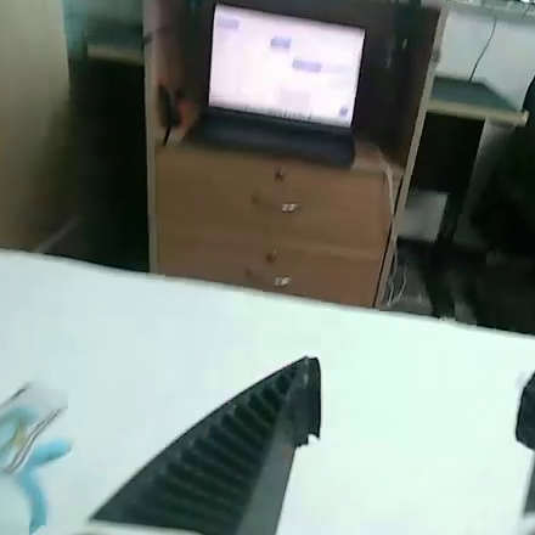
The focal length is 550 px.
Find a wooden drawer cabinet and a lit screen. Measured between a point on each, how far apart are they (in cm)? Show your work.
Wooden drawer cabinet: at (274, 225), depth ≈ 123.8 cm
Lit screen: at (285, 73), depth ≈ 124.6 cm
Offset in the image plane ≈ 34.4 cm
Depth offset = 124.6 - 123.8 = 0.8 cm
Total distance = √(offset in the image plane² + depth offset²) = √(34.4² + 0.8²) = 34.4 cm
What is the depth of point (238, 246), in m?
1.257
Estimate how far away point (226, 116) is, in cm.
131.8
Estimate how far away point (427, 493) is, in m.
0.272
